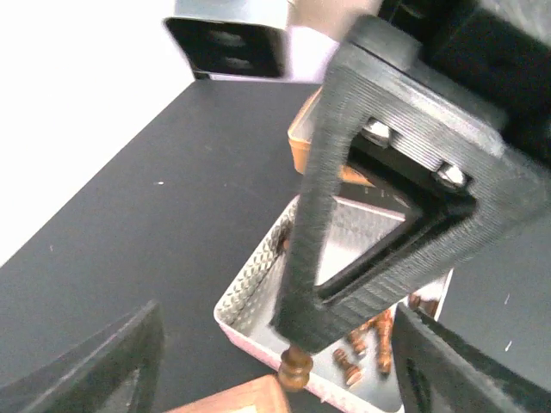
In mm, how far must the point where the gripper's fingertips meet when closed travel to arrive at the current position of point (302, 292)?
12

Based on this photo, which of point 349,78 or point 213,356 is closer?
point 349,78

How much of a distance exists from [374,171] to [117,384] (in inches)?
3.86

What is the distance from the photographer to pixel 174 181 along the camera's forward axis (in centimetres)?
52.7

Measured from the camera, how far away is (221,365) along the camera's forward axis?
1.043 ft

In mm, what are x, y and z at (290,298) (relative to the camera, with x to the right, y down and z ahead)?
(4, 26, 98)

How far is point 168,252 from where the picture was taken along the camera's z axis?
0.428 metres

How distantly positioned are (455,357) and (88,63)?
2.226ft

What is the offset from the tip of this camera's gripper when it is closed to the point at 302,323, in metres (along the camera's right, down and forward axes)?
(0.007, 0.001, 0.003)

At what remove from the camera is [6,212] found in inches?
19.75

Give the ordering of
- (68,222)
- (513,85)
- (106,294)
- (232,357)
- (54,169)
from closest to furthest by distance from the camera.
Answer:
(513,85) → (232,357) → (106,294) → (68,222) → (54,169)

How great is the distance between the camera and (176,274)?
1.318 ft

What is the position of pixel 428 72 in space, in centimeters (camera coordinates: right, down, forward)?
(3.6, -3.2, 7.9)

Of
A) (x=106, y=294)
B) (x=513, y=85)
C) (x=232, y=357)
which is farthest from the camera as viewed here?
(x=106, y=294)

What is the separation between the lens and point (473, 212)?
0.083 m

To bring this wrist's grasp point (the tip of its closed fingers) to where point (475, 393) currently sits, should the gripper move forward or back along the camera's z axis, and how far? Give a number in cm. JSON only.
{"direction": "back", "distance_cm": 3.7}

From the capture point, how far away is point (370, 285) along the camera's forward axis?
93mm

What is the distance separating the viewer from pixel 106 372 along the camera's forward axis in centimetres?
6.9

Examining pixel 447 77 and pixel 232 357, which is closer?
pixel 447 77

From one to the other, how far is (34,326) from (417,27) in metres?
0.480

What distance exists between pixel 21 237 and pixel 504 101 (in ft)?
2.109

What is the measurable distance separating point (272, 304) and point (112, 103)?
0.506 meters

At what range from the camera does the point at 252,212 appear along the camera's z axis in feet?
1.463

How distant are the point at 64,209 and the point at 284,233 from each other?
38.7cm

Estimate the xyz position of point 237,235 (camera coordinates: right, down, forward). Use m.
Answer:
(-0.049, 0.033, 0.424)

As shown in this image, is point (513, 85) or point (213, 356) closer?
point (513, 85)

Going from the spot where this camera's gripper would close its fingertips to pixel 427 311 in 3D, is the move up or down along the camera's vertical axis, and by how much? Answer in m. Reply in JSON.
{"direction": "down", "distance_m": 0.058}
